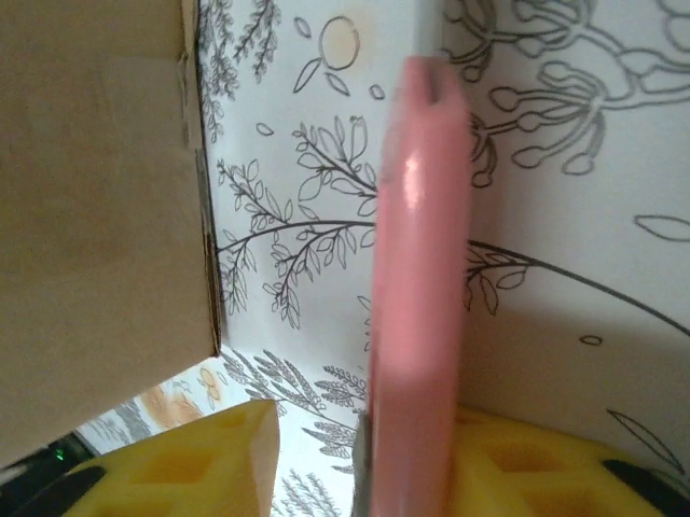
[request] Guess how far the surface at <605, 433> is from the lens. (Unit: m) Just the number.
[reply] 0.067
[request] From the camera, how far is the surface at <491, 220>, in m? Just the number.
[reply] 0.068
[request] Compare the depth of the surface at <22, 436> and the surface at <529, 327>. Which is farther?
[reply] surface at <22, 436>
